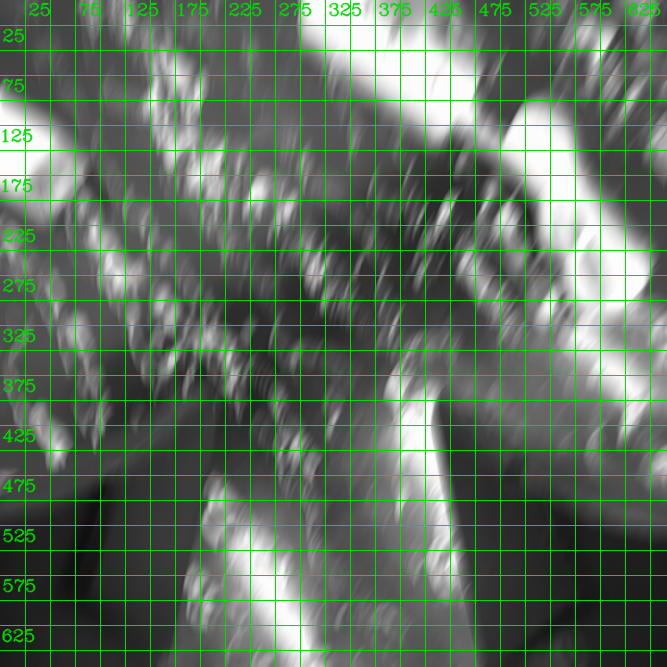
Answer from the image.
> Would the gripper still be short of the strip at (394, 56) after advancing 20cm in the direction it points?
yes
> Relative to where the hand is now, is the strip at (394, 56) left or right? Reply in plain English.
The side of the gripper that the strip at (394, 56) is on is the right.
